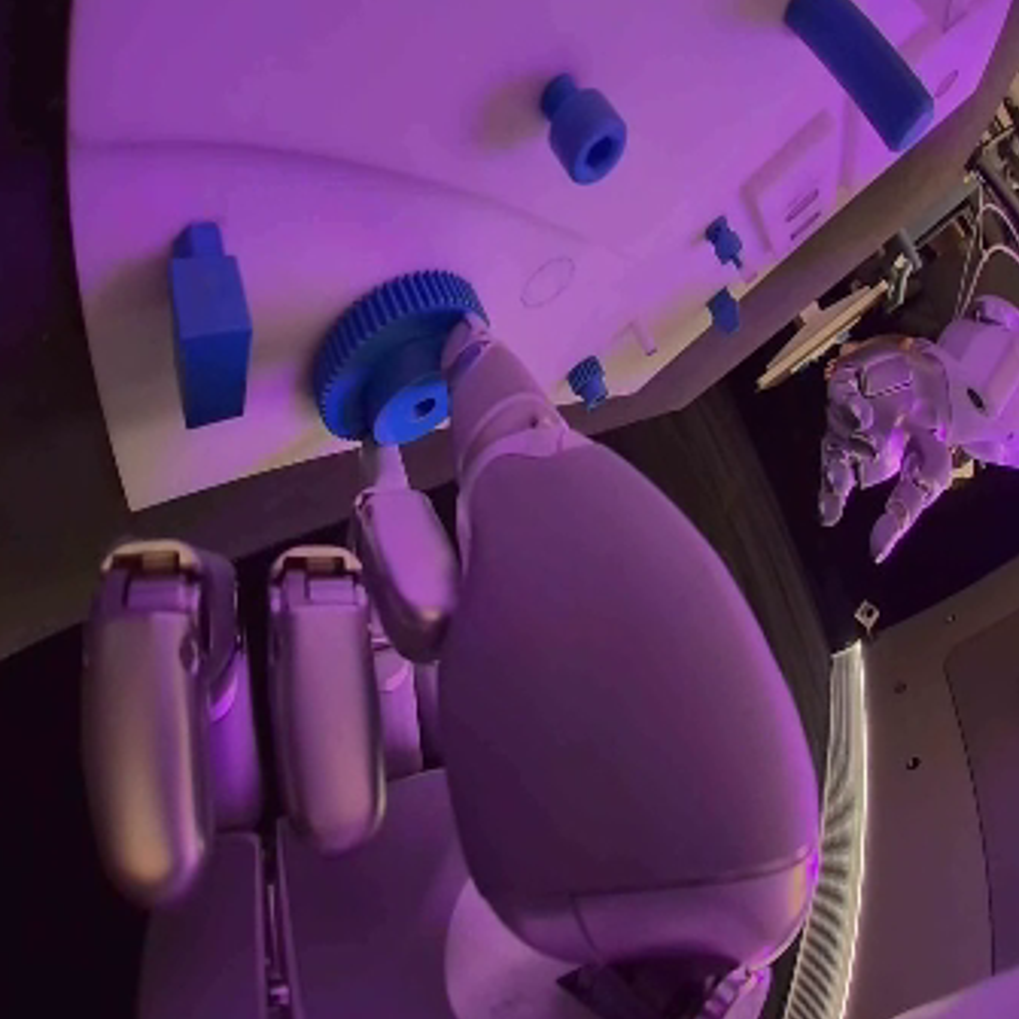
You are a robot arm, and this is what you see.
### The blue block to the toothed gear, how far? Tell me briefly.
0.06 m

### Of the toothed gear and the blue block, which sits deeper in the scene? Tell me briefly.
The toothed gear is farther.

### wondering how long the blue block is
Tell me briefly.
Approximately 0.03 m.

